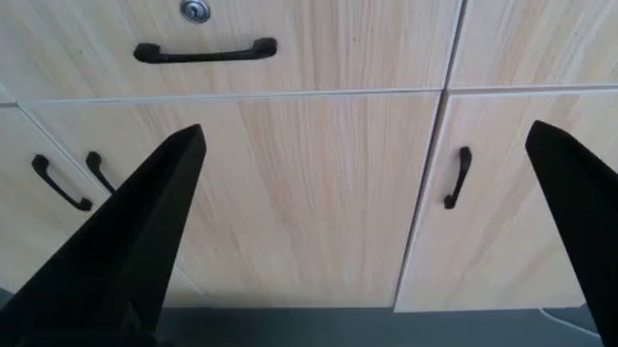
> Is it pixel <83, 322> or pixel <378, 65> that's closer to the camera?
pixel <83, 322>
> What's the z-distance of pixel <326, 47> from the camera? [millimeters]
approx. 390 millimetres
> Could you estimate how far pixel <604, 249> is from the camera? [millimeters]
approx. 84 millimetres
